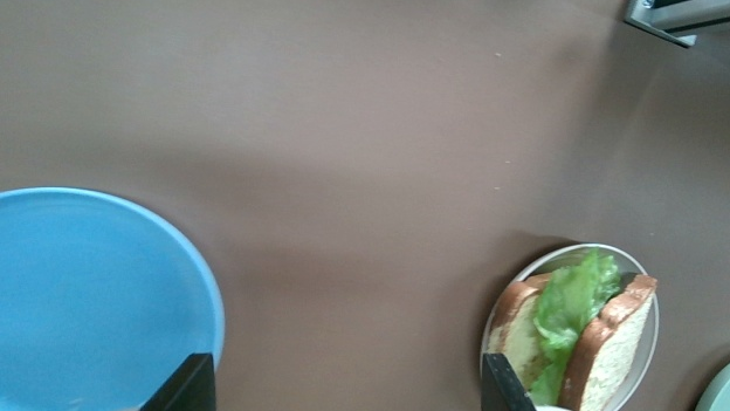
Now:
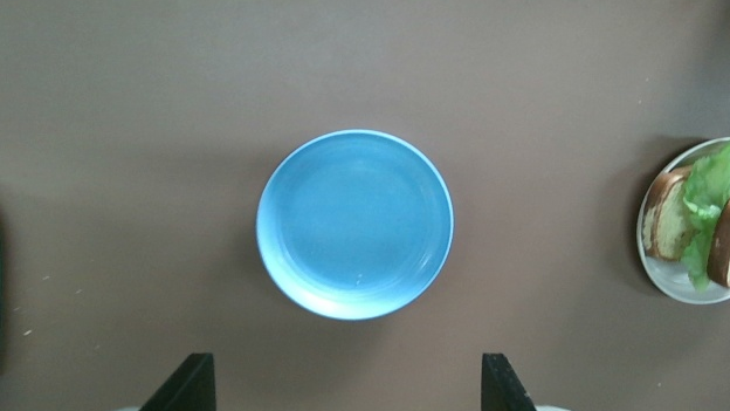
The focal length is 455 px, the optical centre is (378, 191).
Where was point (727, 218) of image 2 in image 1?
[580, 354]
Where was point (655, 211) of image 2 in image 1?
[501, 331]
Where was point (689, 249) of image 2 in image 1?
[537, 384]
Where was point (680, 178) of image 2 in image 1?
[534, 291]
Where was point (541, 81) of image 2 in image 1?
[372, 147]
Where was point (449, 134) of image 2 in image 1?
[236, 204]
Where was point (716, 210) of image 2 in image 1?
[572, 335]
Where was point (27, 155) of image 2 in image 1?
out of view
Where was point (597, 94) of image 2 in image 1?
[445, 172]
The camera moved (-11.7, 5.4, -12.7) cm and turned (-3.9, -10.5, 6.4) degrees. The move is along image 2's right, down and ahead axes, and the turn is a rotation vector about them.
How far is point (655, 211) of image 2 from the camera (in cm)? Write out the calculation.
In image 1: (501, 331)
Lens distortion: small
Without the rotation = (501, 331) rotated by (3.9, 10.5, -6.4) degrees = (607, 287)
Disparity in y = 287 - 211 = 76 px
Pixels from centre = 287 - 191 = 96 px
Depth = (focal length * move down - pixels from centre * move ahead) / disparity = (455 * 5.4 - 96 * (-12.7)) / 76 = (2457 - (-1219.2)) / 76 = 3676.2 / 76 = 48.4 cm
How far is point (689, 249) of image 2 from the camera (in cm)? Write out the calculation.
In image 1: (537, 384)
Lens distortion: small
Without the rotation = (537, 384) rotated by (3.9, 10.5, -6.4) degrees = (653, 339)
Disparity in y = 339 - 249 = 90 px
Pixels from centre = 339 - 191 = 148 px
Depth = (focal length * move down - pixels from centre * move ahead) / disparity = (455 * 5.4 - 148 * (-12.7)) / 90 = (2457 - (-1879.6)) / 90 = 4336.6 / 90 = 48.2 cm
